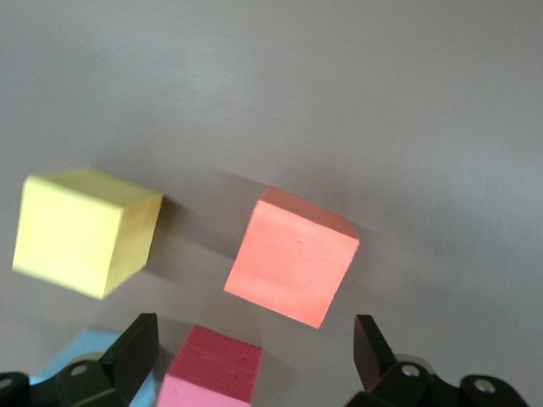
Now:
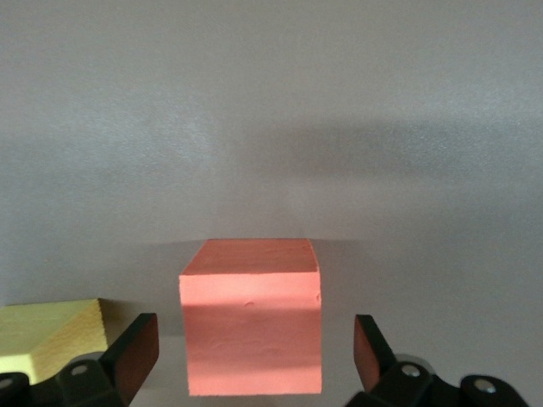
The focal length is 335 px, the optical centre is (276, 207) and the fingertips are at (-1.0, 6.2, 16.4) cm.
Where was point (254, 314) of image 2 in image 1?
[299, 251]
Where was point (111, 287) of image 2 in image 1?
[177, 190]
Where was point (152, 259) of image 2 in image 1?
[220, 182]
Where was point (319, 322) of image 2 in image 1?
[341, 277]
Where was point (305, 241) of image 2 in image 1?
[344, 219]
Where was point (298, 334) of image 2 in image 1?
[323, 279]
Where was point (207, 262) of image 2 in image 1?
[276, 200]
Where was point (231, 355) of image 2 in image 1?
[267, 273]
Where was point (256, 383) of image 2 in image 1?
[276, 301]
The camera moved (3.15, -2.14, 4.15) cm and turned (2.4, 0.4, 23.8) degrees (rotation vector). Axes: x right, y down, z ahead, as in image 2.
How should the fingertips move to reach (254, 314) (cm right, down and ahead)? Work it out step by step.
Match in image 1: (299, 251)
Lens distortion: small
With the camera's turn undone = (299, 251) rotated by (-2.4, -0.4, -23.8) degrees = (316, 252)
Disparity in x = 316 − 254 = 62 px
Pixels from centre = 316 − 276 = 40 px
Depth = (focal length × move right − pixels from centre × move ahead) ÷ disparity = (335 × 3.15 − 40 × 4.15) ÷ 62 = (1055.25 − 166) ÷ 62 = 889.25 ÷ 62 = 14.3 cm
Right of the camera = (x − centre x) × depth ÷ focal length = (254 − 276) × 14.3 ÷ 335 = -0.9 cm
Down from the camera = (y − centre y) × depth ÷ focal length = (314 − 207) × 14.3 ÷ 335 = 4.6 cm
From the fingertips = (right, down, depth) − fingertips = (-0.9, 4.6, 14.3) − (-1.0, 6.2, 16.4) = (0.1, -1.6, -2.1) cm
Would the fingertips close on that exact spot? maybe
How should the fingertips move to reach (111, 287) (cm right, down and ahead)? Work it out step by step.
Match in image 1: (177, 190)
Lens distortion: small
With the camera's turn undone = (177, 190) rotated by (-2.4, -0.4, -23.8) degrees = (179, 246)
Disparity in x = 179 − 111 = 68 px
Pixels from centre = 179 − 276 = -97 px
Depth = (focal length × move right − pixels from centre × move ahead) ÷ disparity = (335 × 3.15 − (-97) × 4.15) ÷ 68 = (1055.25 − (-402.55)) ÷ 68 = 1457.8 ÷ 68 = 21.4 cm
Right of the camera = (x − centre x) × depth ÷ focal length = (111 − 276) × 21.4 ÷ 335 = -10.5 cm
Down from the camera = (y − centre y) × depth ÷ focal length = (287 − 207) × 21.4 ÷ 335 = 5.1 cm
From the fingertips = (right, down, depth) − fingertips = (-10.5, 5.1, 21.4) − (-1.0, 6.2, 16.4) = (-9.5, -1.1, 5.0) cm
Would the fingertips close on that exact spot? no
